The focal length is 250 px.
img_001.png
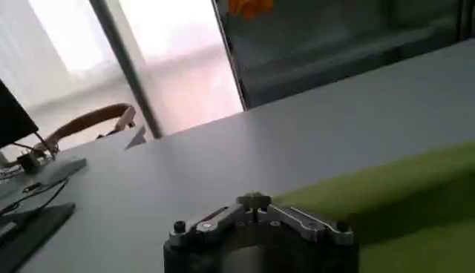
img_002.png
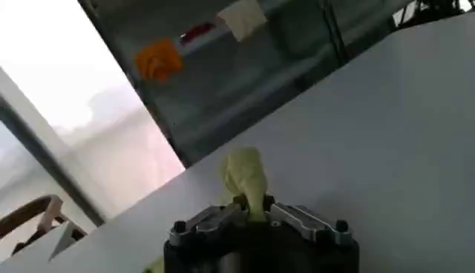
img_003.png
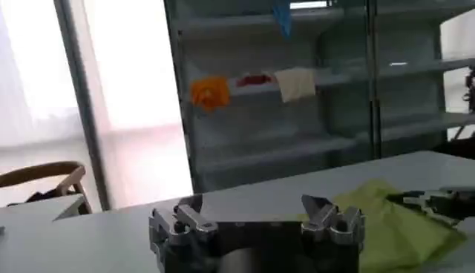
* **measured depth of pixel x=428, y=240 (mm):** 371
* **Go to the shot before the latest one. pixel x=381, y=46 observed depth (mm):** 740
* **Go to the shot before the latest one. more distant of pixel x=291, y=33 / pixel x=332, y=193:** pixel x=291, y=33
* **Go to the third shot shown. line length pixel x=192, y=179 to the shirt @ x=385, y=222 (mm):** 843
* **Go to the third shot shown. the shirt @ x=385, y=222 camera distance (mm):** 438
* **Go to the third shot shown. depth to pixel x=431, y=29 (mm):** 1794
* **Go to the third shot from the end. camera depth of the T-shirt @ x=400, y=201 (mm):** 212
